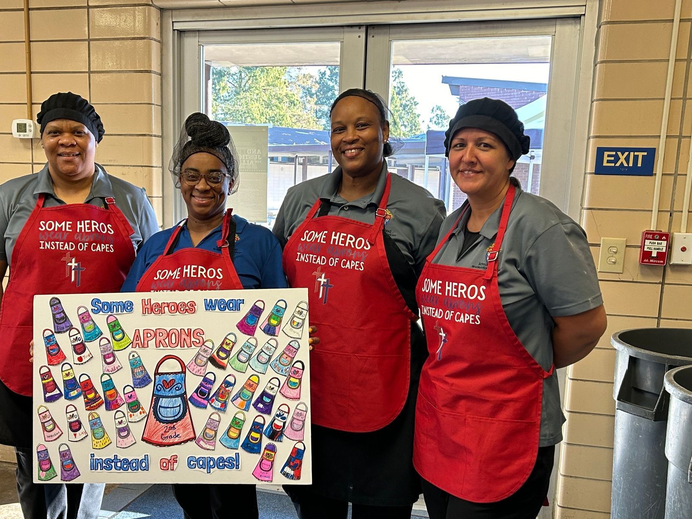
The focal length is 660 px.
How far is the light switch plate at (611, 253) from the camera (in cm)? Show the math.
Edge pixels: (611, 237), (611, 272)
Physical span ≈ 13.9 cm
Span in the image = 272 - 237 = 35 px
Distance from the camera = focal length · physical span / span in the image = 660 · 13.9 / 35 = 262.1 cm
